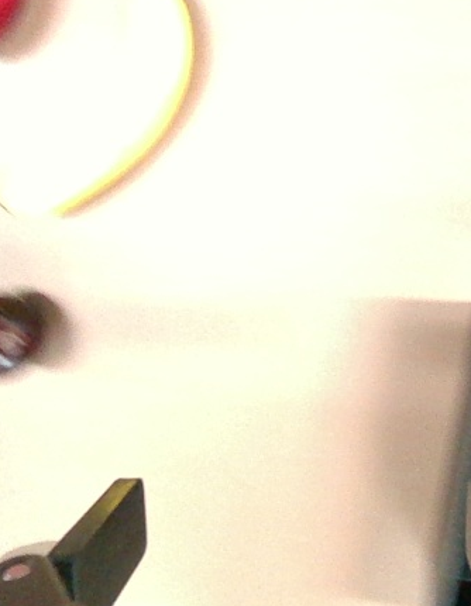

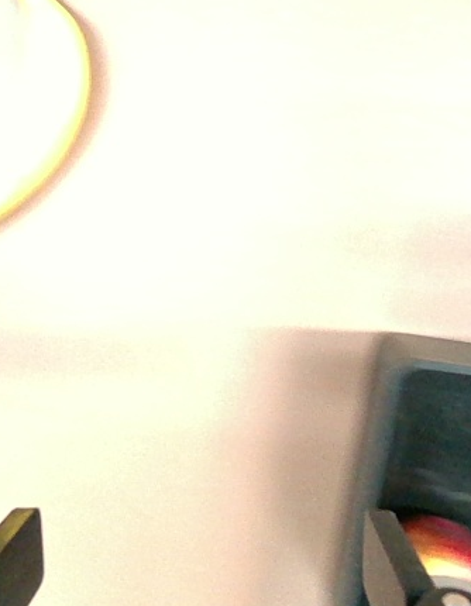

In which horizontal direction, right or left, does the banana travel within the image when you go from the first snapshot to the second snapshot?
Left.
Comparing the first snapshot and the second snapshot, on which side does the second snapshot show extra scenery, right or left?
Right.
